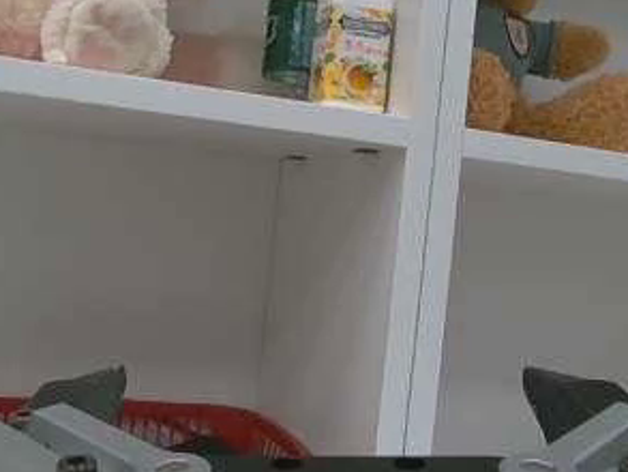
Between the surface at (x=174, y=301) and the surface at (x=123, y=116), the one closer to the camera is the surface at (x=123, y=116).
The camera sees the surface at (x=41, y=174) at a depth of sixty-six centimetres.
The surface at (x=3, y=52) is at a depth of fifty-one centimetres.
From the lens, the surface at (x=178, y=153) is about sixty-nine centimetres away.
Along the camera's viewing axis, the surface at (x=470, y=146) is fifty-two centimetres out.
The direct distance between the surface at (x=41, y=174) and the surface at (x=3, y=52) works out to sixteen centimetres.
